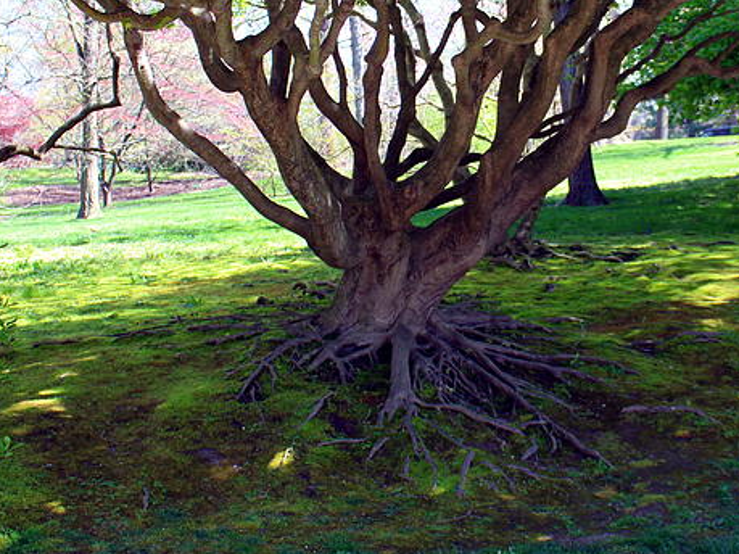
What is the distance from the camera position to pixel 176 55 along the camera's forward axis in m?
27.8

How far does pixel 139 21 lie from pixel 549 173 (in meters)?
3.43

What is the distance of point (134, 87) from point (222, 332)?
65.0 ft

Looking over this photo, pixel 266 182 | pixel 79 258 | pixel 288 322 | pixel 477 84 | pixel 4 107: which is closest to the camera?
pixel 477 84

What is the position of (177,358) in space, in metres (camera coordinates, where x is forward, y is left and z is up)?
(9.60, 1.67, -0.71)

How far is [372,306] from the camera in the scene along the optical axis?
350 inches

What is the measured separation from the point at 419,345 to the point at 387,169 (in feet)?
5.24

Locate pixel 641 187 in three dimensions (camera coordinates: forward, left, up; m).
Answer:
(23.95, -6.37, 2.09)

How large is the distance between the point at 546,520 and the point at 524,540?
34 cm

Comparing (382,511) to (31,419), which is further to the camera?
(31,419)

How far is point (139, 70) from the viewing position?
7.85m

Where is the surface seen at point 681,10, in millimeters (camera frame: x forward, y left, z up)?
(17327, -5365, 4592)

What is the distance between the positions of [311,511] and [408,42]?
182 inches

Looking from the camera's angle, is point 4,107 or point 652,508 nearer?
point 652,508

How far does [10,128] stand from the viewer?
31072mm

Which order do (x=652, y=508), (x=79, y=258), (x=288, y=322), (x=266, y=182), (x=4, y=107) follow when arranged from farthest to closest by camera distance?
(x=4, y=107), (x=266, y=182), (x=79, y=258), (x=288, y=322), (x=652, y=508)

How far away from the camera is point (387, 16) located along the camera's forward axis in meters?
8.18

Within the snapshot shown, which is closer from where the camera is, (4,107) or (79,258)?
(79,258)

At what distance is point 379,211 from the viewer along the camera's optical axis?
8.74 metres

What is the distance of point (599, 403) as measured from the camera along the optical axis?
8.33 metres

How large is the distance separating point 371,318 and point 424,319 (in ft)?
1.46

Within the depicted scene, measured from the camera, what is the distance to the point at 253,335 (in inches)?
395

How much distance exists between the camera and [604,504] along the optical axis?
22.2 ft
